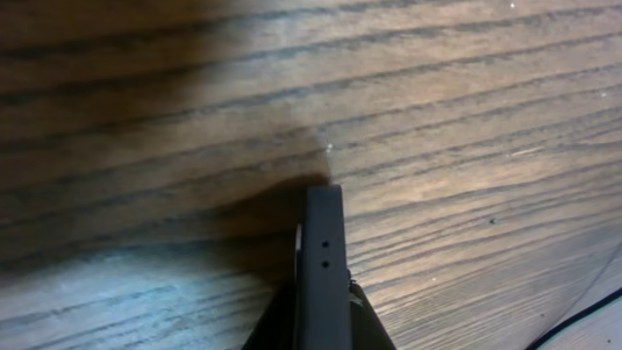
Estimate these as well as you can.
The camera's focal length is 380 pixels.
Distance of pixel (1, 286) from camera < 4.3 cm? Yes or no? No.
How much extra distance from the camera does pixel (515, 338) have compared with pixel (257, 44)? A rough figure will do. 14 cm farther.
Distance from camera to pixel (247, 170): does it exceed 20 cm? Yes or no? No.
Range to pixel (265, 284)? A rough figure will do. Roughly 10 cm.
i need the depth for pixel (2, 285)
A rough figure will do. 7 cm from the camera.
